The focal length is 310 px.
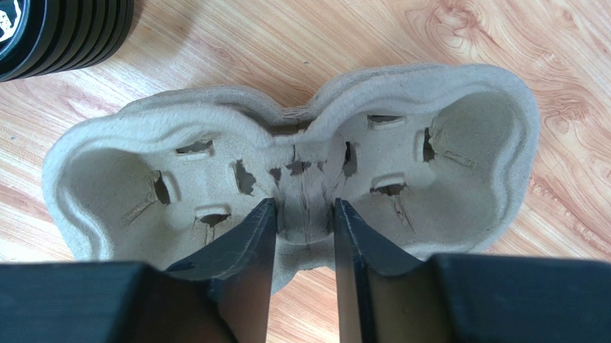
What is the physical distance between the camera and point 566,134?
0.252 m

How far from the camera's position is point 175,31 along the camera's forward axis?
0.201 meters

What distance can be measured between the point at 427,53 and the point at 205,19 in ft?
0.498

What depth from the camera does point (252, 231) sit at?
0.100m

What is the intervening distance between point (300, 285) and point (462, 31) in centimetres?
24.0

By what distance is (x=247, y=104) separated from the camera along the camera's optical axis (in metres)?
0.127

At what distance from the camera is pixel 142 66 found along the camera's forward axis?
0.678ft

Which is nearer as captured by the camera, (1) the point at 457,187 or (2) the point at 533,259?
(2) the point at 533,259

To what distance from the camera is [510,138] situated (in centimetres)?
14.0

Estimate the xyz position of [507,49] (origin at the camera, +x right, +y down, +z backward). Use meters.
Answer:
(0.145, -0.087, -0.223)

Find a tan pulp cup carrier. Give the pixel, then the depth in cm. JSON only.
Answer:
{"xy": [464, 141], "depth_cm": 16.2}

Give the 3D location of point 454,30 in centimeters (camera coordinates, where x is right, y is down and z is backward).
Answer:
(10.3, -9.8, -21.6)

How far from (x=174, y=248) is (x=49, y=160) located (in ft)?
0.248

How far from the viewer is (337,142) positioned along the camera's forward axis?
0.477ft

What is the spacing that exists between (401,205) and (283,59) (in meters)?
0.123

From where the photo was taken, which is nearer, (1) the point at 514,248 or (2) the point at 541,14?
(2) the point at 541,14

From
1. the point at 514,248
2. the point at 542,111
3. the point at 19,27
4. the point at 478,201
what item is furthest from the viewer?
the point at 514,248

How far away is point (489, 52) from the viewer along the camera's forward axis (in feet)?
0.731
